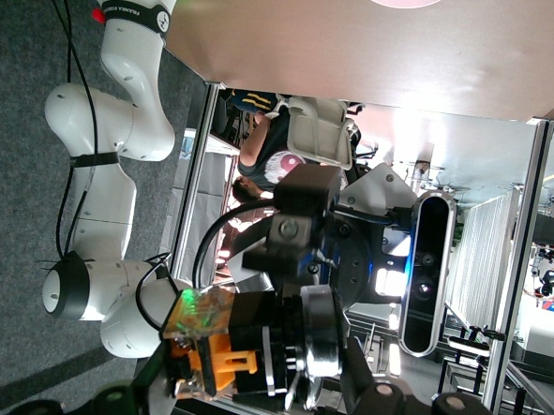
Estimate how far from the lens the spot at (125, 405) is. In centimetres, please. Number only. 10.6
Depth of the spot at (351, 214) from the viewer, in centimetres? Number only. 32.4
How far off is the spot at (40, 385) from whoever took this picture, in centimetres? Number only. 101.4
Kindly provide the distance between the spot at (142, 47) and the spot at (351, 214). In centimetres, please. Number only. 60.5
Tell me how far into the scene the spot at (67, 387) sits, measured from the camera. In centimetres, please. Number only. 111.4
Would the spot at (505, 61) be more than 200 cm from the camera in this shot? no
